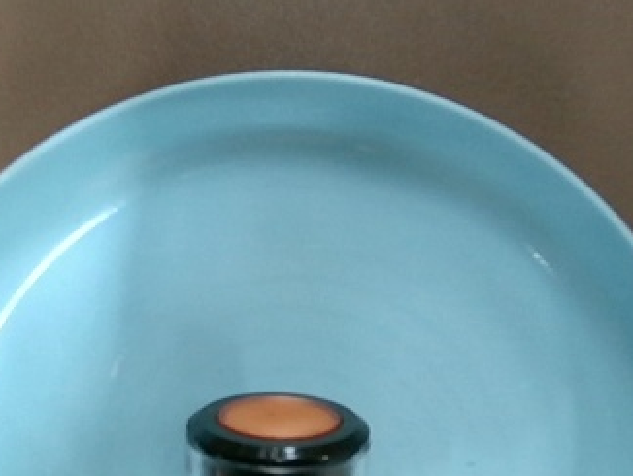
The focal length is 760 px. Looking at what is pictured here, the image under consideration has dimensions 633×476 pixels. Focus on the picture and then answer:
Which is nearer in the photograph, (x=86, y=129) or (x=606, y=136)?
(x=86, y=129)

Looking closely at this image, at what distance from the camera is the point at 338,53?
178 millimetres

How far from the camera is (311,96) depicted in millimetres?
162

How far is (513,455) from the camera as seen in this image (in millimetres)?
170

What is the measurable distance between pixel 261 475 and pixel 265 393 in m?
0.031

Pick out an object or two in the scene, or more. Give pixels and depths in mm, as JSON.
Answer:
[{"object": "switch", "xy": [274, 453], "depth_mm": 125}, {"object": "plate", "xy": [274, 232], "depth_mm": 169}]

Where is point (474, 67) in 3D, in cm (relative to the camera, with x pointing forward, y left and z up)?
(17.9, -3.7, 4.0)

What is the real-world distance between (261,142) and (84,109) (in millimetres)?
43

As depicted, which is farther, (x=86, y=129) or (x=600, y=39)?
(x=600, y=39)

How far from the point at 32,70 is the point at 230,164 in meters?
0.051

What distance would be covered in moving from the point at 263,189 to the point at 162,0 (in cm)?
5.0

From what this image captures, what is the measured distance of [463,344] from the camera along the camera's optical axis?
17.0cm

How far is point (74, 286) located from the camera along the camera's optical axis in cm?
16.6

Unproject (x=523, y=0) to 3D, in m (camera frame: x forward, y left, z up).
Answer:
(0.180, -0.048, 0.055)

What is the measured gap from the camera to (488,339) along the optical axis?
0.170 metres

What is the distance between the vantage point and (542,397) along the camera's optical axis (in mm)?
170

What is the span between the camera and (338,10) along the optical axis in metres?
0.178
